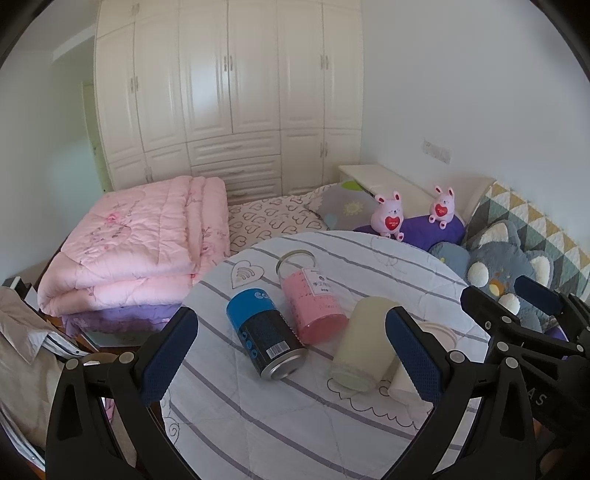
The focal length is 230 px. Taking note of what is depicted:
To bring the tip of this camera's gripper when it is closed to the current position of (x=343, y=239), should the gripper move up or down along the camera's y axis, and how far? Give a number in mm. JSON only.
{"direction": "up", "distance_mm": 44}

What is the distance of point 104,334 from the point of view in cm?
78.7

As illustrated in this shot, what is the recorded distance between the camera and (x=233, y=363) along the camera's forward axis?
26.3cm

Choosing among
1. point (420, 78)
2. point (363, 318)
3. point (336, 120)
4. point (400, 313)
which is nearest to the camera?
point (400, 313)

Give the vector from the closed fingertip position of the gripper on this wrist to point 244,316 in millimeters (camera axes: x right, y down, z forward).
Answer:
(-55, 54, 133)

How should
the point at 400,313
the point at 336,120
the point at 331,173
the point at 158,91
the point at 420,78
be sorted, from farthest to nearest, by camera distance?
the point at 331,173 > the point at 336,120 > the point at 158,91 > the point at 420,78 > the point at 400,313

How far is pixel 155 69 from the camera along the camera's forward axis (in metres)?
1.155

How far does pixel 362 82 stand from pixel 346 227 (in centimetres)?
151.7

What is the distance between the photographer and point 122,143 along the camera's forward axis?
139.6 centimetres

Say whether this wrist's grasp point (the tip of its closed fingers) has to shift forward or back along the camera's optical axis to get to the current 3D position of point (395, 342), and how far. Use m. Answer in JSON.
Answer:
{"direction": "back", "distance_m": 0.037}

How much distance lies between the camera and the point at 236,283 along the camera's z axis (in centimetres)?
38.3

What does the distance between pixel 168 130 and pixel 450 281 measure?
1.985 metres

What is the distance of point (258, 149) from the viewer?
70.59 inches

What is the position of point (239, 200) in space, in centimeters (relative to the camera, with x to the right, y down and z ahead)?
(-45.7, -38.8, 199.0)

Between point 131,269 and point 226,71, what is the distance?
1.596 m

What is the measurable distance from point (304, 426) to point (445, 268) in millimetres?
401

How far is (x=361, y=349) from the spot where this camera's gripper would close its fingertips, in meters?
0.143

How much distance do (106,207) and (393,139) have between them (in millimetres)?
2065

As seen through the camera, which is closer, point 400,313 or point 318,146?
point 400,313

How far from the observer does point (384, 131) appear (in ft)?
5.192

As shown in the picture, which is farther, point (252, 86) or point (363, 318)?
point (252, 86)

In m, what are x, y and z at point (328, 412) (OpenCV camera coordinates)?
(0.044, 0.195, 0.208)

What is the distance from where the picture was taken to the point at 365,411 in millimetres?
202

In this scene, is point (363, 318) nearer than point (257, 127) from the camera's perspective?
Yes

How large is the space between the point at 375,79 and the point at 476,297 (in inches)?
80.38

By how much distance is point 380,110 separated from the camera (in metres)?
1.540

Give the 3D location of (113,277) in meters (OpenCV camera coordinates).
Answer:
(-0.652, 0.126, 0.647)
